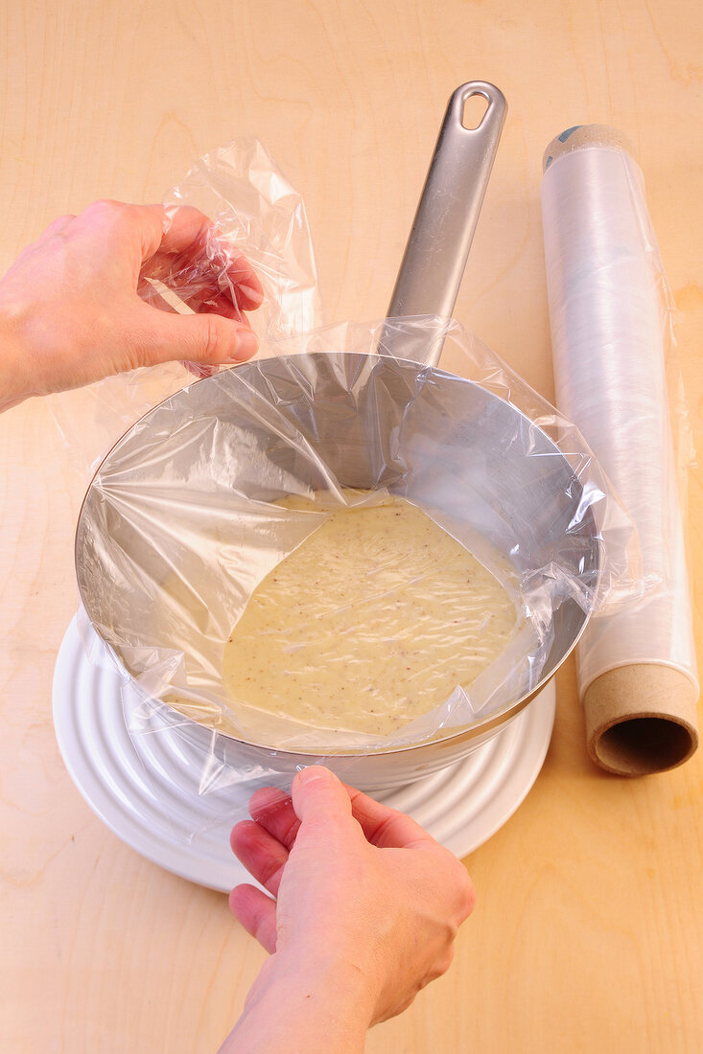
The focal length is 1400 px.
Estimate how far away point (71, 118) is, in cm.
79.2
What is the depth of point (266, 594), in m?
0.589
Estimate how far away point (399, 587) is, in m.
0.587
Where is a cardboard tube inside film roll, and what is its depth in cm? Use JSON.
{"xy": [620, 442], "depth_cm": 59.2}
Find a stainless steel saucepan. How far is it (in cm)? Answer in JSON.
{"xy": [356, 451], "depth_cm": 62.5}
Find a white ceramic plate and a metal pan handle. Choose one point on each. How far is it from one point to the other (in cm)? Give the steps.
White ceramic plate: pixel (205, 821), depth ≈ 52.1 cm
Metal pan handle: pixel (448, 211), depth ≈ 59.9 cm
Gap across the image ≈ 26.3 cm
Depth gap = 59.9 - 52.1 = 7.8 cm
Total distance = √(gap across the image² + depth gap²) = √(26.3² + 7.8²) = 27.4 cm
